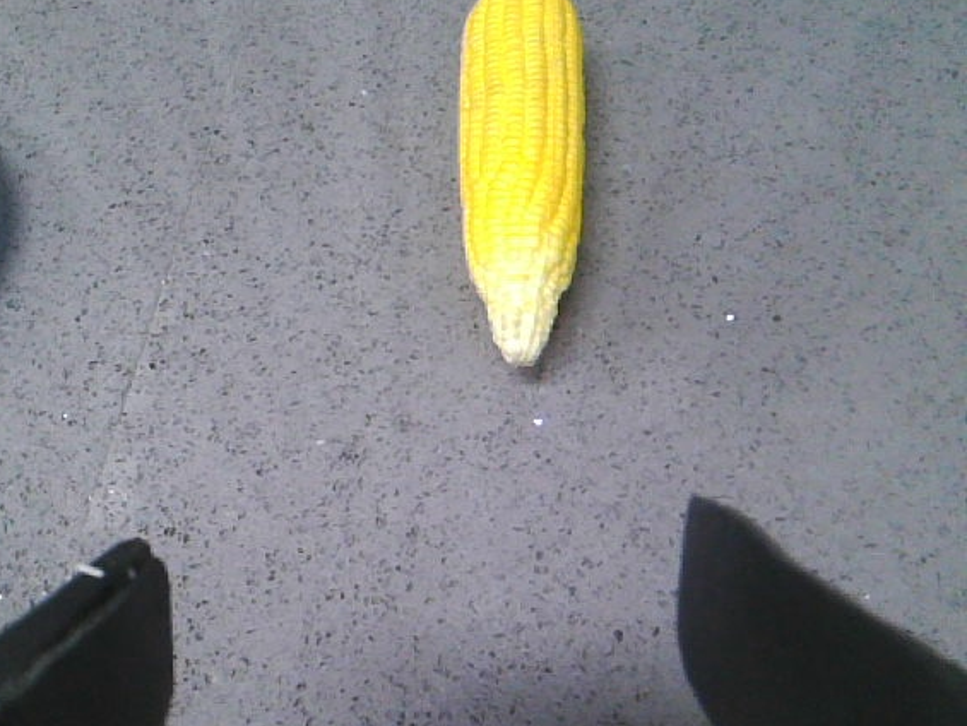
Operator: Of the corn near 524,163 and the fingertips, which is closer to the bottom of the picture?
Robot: The fingertips.
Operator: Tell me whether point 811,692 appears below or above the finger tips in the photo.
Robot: Below.
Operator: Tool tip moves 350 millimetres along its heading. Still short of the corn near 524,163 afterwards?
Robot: No.
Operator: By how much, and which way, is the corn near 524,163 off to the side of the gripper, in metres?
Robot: right 0.035
